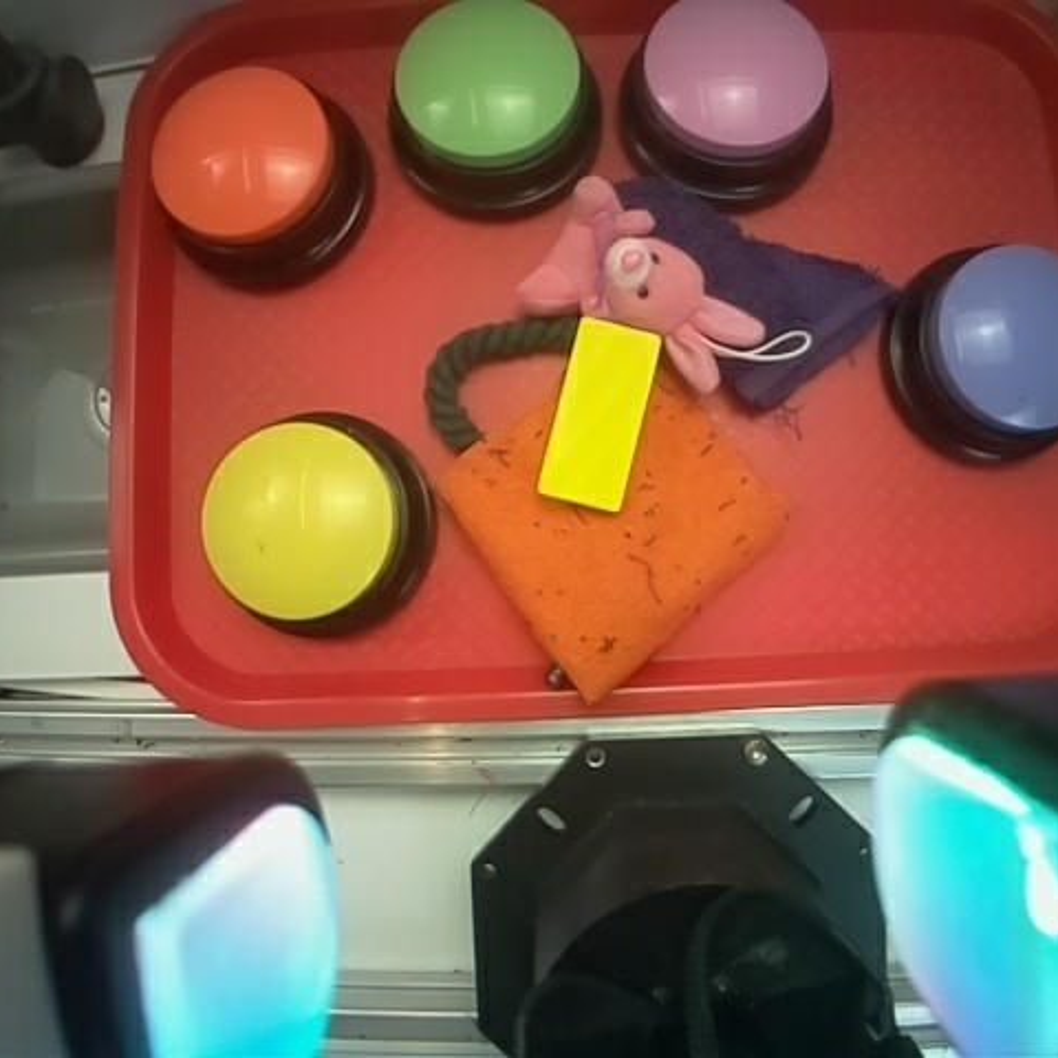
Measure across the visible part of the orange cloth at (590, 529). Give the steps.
Real size ≈ 10.3 cm
Endpoints: (507, 597), (719, 425)
Size in the image = √((719 − 507)² + (597 − 425)²) = 273 px
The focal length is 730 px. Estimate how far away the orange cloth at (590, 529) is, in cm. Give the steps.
Distance from the camera = focal length × real size / size in the image = 730 × 10.3 / 273 = 27.5 cm
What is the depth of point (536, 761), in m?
0.282
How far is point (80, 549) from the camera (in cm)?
28.9
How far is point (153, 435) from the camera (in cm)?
28.3
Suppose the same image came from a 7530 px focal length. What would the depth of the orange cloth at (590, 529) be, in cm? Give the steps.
Distance from the camera = focal length × real size / size in the image = 7530 × 10.3 / 273 = 284.1 cm
